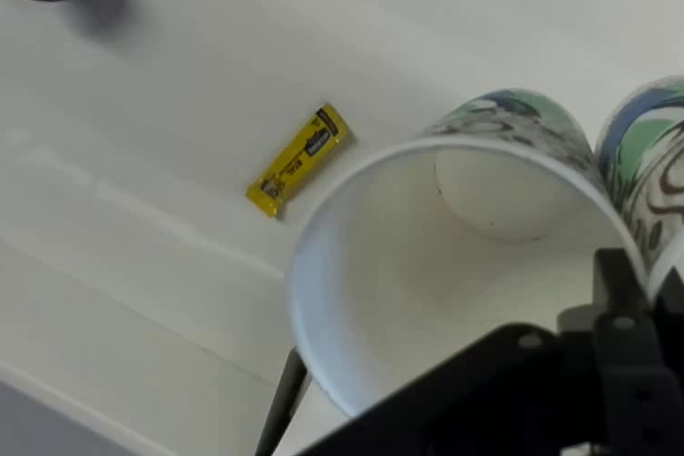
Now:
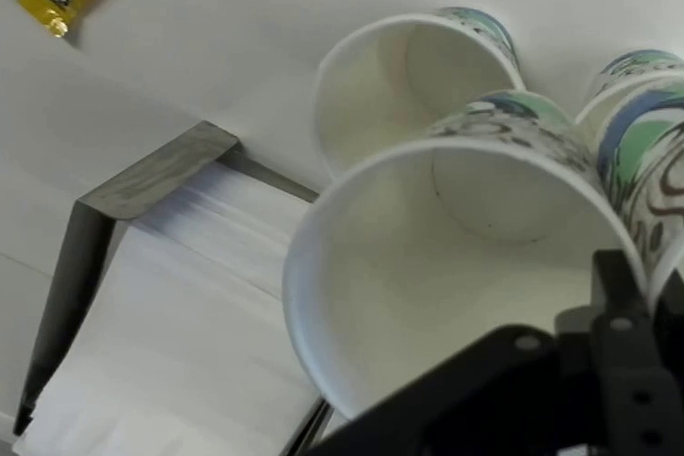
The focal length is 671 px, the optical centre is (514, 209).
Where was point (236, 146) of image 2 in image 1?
hidden
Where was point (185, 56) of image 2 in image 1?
hidden
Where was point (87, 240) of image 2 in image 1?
[296, 373]
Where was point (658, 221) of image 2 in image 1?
moved
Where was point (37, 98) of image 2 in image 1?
[254, 255]
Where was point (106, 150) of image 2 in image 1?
hidden
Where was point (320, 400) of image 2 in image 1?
out of view
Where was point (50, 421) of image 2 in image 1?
out of view
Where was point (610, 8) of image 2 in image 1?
hidden
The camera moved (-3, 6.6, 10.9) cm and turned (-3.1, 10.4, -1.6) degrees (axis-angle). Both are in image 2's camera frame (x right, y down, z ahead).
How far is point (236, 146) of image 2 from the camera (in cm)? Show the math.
In image 1: hidden, so can't triangulate
Depth by eye ≈ 39.0 cm
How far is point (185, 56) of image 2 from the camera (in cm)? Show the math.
In image 1: hidden, so can't triangulate
Depth by eye ≈ 37.2 cm
